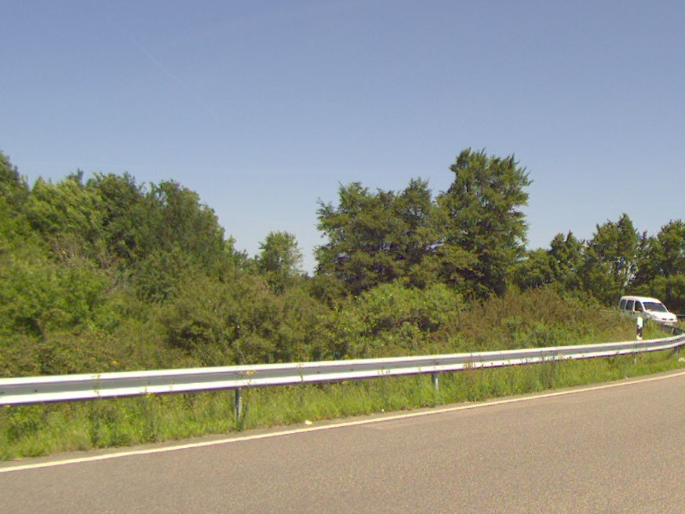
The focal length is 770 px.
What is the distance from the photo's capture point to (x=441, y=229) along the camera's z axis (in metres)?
44.5

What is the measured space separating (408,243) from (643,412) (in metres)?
34.0

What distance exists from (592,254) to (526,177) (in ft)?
79.8

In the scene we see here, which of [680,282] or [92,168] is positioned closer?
[680,282]

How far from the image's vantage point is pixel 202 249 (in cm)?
5158

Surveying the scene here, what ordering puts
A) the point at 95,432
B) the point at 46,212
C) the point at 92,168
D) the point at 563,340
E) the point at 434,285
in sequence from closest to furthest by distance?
1. the point at 95,432
2. the point at 563,340
3. the point at 434,285
4. the point at 46,212
5. the point at 92,168

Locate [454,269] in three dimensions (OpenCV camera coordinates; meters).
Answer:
(6.07, 0.63, 41.24)

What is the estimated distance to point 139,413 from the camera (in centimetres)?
1039

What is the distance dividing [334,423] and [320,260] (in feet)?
112

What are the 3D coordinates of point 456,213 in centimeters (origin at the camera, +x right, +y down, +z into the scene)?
(662, -245, 4429)

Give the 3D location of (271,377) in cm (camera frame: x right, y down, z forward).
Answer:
(-98, 162, 1081)

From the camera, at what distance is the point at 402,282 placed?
141ft

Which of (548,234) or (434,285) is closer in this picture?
(434,285)

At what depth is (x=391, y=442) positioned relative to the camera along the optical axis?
27.3 feet

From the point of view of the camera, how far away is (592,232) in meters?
68.3

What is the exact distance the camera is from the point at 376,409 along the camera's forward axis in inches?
435

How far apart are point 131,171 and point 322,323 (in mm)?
63656

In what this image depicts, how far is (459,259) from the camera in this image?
41.2m

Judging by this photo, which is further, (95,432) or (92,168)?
(92,168)

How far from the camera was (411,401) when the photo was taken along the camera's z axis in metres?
11.9

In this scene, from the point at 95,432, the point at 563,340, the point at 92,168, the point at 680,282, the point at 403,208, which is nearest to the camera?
the point at 95,432

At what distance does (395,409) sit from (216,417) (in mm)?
2608

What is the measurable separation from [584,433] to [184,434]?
15.3 feet
